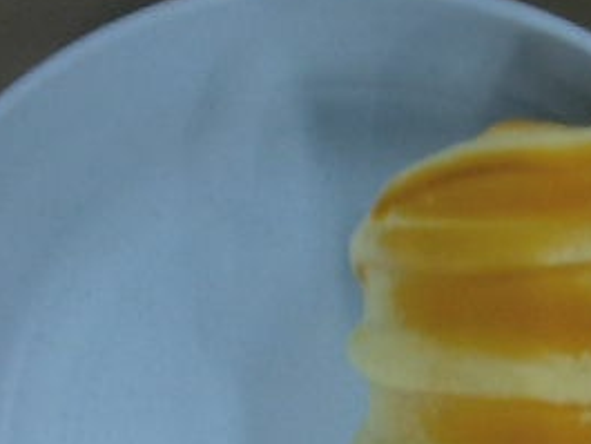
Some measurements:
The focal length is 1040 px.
camera-to-pixel 349,88 distance	7.9 inches.
measured depth of pixel 462,349	6.5 inches.
distance from camera to pixel 355,322	8.4 inches.
depth to pixel 545,400	6.4 inches.
est. distance pixel 10,349 to pixel 545,400	4.3 inches.
estimated depth of pixel 112,141	7.9 inches.
estimated 3D distance, pixel 299,251 to pixel 355,322	0.7 inches.
